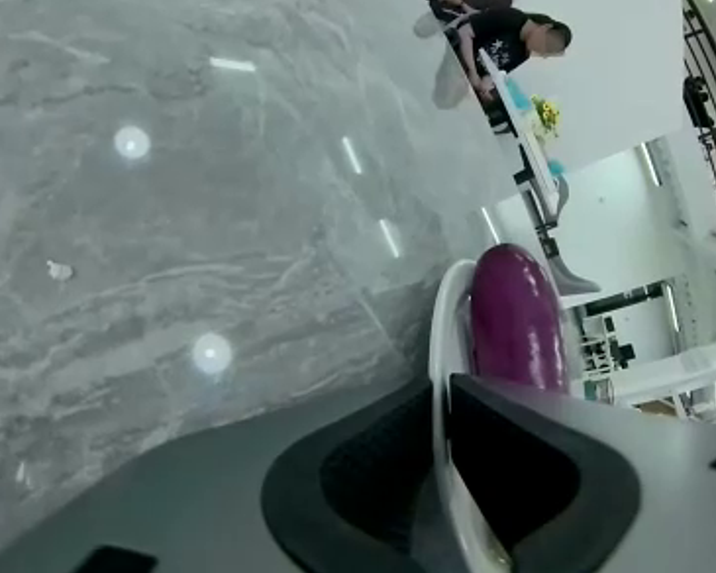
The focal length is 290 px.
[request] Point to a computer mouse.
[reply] This photo doesn't show any computer mouse.
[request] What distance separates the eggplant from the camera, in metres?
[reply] 0.13m.
